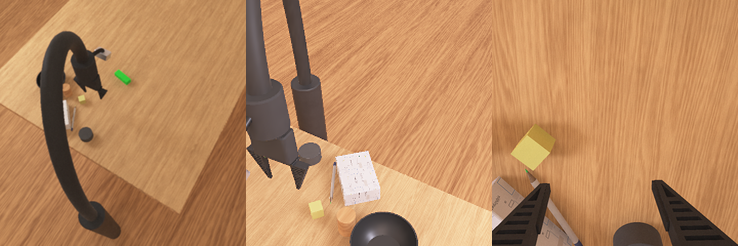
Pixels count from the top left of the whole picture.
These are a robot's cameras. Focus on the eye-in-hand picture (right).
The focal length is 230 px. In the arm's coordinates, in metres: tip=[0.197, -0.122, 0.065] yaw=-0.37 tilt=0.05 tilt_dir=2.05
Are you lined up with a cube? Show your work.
Cube: pixel (533, 147)
Where the gripper would land: (601, 131)
Error right in the image: about -0.058 m
Error up in the image: about -0.002 m
Image right, in the arm's axes = (cos(yaw), sin(yaw)) = (cos(-0.37), sin(-0.37)) = (0.932, -0.362)
Image up, in the arm's axes = (-sin(yaw), cos(yaw)) = (0.362, 0.932)
Move = error right * image right + error up * image up = -0.058 * (0.932, -0.362) + (-0.002) * (0.362, 0.932) = (-0.055, 0.019) m
Goal = tip + move = (0.197, -0.122) + (-0.055, 0.019) = (0.142, -0.103) m
Distance to move = sqrt((-0.055)^2 + 0.019^2) = 0.058 m
Lined up (within 0.02 m)? 0.058 >= 0.02, so no
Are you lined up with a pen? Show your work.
Pen: pixel (557, 214)
Where the gripper would land: (601, 131)
Error right in the image: about -0.050 m
Error up in the image: about -0.092 m
Image right, in the arm's axes = (cos(yaw), sin(yaw)) = (cos(-0.37), sin(-0.37)) = (0.932, -0.362)
Image up, in the arm's axes = (-sin(yaw), cos(yaw)) = (0.362, 0.932)
Move = error right * image right + error up * image up = -0.050 * (0.932, -0.362) + (-0.092) * (0.362, 0.932) = (-0.080, -0.068) m
Goal = tip + move = (0.197, -0.122) + (-0.080, -0.068) = (0.117, -0.190) m
Distance to move = sqrt((-0.080)^2 + (-0.068)^2) = 0.105 m
Lined up (within 0.02 m)? 0.105 >= 0.02, so no
